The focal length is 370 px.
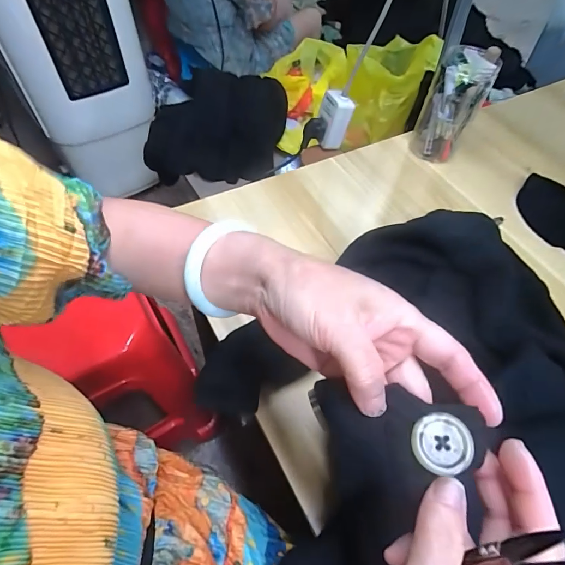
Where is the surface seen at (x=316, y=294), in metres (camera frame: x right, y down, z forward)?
(0.017, 0.006, 0.190)

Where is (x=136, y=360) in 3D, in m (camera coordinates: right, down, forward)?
(-0.258, 0.138, 0.656)

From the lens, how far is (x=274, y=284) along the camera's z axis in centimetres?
20.5

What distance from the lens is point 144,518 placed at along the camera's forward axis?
0.333 metres

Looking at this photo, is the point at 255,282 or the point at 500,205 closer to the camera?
the point at 255,282

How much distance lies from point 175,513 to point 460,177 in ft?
2.081

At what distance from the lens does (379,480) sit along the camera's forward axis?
0.338 meters

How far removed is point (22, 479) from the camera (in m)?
0.182

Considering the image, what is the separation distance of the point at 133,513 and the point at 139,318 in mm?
395

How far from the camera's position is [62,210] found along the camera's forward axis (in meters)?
0.208

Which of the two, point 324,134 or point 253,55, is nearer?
point 324,134

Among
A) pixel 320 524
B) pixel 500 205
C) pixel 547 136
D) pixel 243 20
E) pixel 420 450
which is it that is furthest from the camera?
pixel 243 20

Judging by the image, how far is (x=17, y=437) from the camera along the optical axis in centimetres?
18.5

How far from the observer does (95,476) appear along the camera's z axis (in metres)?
0.220

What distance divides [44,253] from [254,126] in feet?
2.552

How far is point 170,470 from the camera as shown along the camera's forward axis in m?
0.436

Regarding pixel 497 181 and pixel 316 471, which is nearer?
pixel 316 471

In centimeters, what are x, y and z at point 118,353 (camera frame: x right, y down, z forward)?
(-27.2, 11.8, 61.7)

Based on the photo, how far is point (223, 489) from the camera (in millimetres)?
455

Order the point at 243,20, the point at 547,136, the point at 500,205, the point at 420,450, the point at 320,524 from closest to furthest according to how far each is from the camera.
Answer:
the point at 420,450, the point at 320,524, the point at 500,205, the point at 547,136, the point at 243,20

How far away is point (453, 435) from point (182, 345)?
0.866 metres

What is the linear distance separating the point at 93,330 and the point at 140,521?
32.4cm

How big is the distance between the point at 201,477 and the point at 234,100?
807 millimetres
